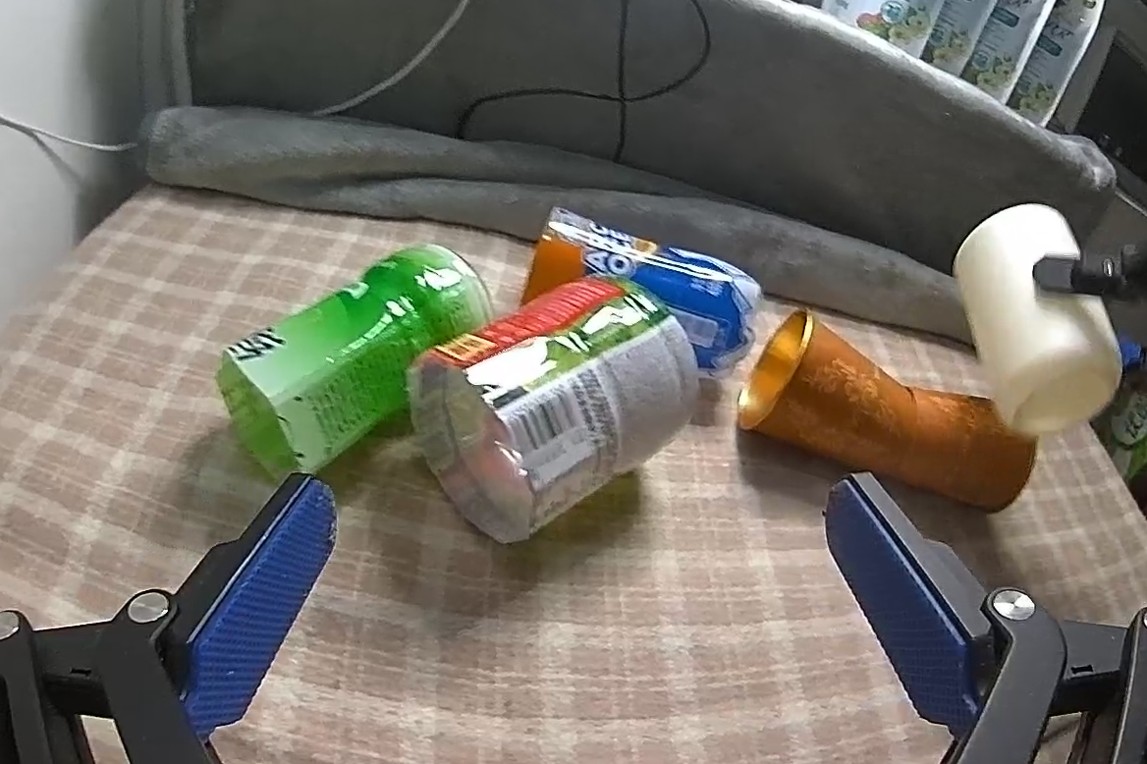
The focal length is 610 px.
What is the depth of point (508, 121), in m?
0.398
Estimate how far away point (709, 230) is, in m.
0.402
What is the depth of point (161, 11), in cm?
32.4
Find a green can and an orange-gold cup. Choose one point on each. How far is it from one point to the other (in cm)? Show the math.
Green can: at (311, 381), depth: about 19.6 cm
Orange-gold cup: at (819, 395), depth: about 27.5 cm
Difference in the image plane: about 21.0 cm
Depth difference = 27.5 - 19.6 = 7.9 cm
Total distance = sqrt(difference in the image plane^2 + depth difference^2) = sqrt(21.0^2 + 7.9^2) = 22.4 cm
